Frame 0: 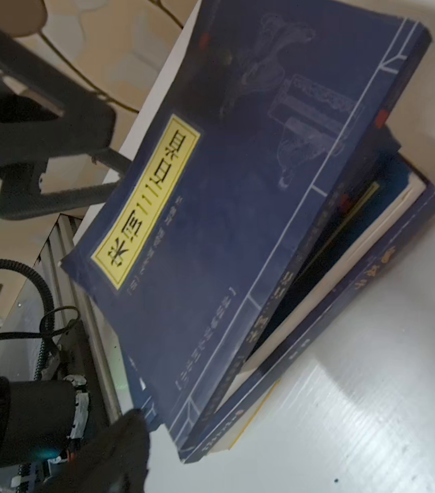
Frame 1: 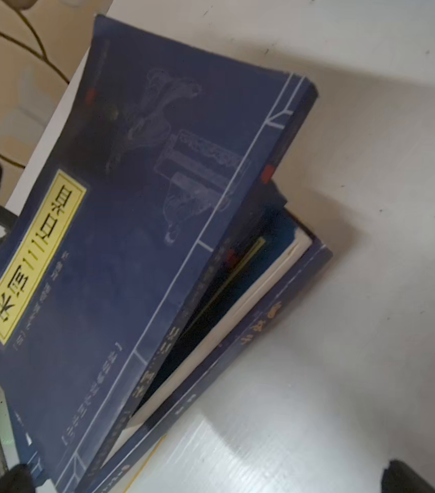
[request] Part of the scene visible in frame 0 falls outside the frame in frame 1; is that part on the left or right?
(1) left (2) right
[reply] (1) left
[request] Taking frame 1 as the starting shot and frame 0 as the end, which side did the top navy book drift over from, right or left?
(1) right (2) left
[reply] (2) left
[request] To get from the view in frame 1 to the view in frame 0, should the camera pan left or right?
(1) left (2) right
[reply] (1) left
